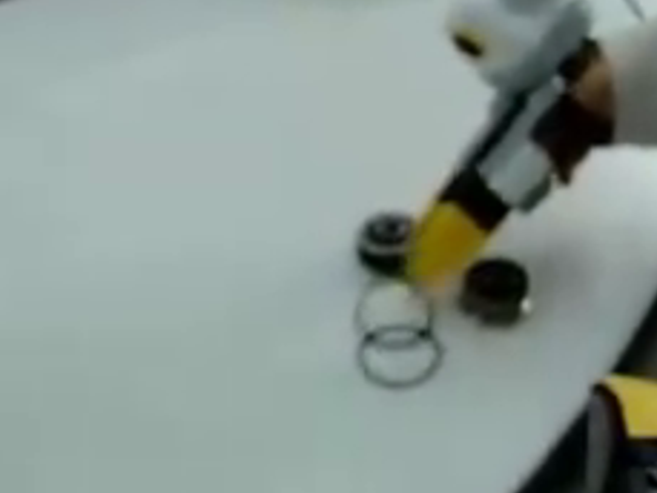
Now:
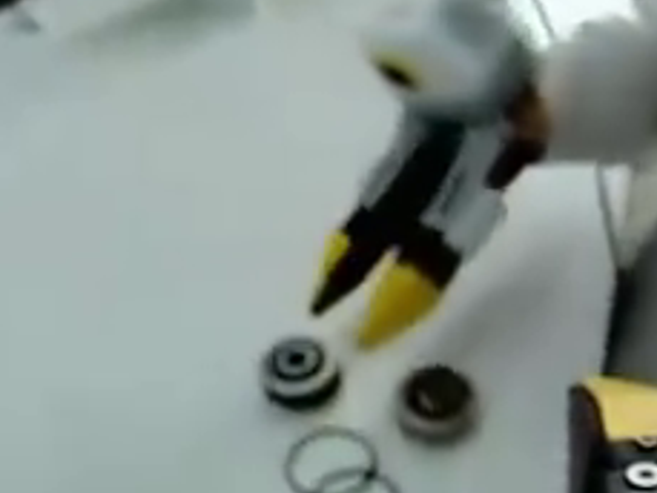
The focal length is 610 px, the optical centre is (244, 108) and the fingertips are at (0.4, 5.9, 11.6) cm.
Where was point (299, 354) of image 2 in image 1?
[395, 224]
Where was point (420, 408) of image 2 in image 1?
[478, 287]
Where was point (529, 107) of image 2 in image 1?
[584, 74]
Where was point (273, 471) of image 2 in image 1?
[343, 318]
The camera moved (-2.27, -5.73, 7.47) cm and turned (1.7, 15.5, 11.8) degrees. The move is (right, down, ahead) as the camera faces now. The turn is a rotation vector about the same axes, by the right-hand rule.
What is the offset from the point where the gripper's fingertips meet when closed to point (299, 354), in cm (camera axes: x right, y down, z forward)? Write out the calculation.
Same point in image 1: (395, 224)
Lens distortion: too large to triangulate
Estimated depth ≈ 30.7 cm
Right of the camera ≈ 2.9 cm
Down from the camera ≈ 13.1 cm
From the fingertips = (right, down, depth) − fingertips = (2.9, 13.1, 30.7) − (0.4, 5.9, 11.6) = (2.5, 7.2, 19.1) cm
Between the fingers? no
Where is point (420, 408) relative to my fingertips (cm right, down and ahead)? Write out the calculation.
Same point in image 1: (478, 287)
Lens distortion: too large to triangulate
Estimated depth ≈ 26.0 cm
Right of the camera ≈ 8.5 cm
Down from the camera ≈ 14.5 cm
From the fingertips = (right, down, depth) − fingertips = (8.5, 14.5, 26.0) − (0.4, 5.9, 11.6) = (8.1, 8.6, 14.4) cm
Between the fingers? no
